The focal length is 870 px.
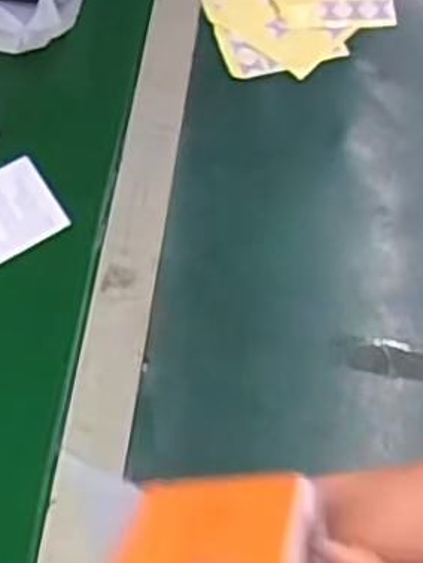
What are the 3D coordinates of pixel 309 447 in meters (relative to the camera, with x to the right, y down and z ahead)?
(0.057, 0.096, 0.541)

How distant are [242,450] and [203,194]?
177 mm

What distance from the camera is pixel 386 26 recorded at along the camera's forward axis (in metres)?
0.683

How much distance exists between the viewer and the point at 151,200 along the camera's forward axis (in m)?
0.625

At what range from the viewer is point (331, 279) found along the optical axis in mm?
587

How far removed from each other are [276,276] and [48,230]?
0.161 metres

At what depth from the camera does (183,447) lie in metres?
0.541

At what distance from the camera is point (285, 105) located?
0.657 meters

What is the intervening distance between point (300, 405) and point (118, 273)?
5.79 inches

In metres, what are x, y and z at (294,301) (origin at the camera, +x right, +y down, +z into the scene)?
(0.054, 0.012, 0.582)

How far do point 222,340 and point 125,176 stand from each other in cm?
14.4

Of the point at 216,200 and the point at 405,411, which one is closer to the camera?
the point at 405,411

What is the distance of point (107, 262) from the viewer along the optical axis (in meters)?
0.592

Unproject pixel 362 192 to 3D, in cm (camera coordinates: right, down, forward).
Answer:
(10.6, -6.3, 61.7)

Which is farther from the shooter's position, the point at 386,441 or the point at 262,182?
the point at 262,182

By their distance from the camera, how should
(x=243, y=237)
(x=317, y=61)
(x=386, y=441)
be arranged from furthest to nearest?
(x=317, y=61)
(x=243, y=237)
(x=386, y=441)

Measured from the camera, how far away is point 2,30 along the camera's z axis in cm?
67.1

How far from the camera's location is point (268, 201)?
24.05 inches

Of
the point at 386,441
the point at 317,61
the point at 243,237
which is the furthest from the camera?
the point at 317,61

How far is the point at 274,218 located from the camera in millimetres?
606

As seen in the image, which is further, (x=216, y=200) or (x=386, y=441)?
(x=216, y=200)

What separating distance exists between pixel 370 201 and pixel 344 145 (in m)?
0.051

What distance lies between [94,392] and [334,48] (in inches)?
12.85
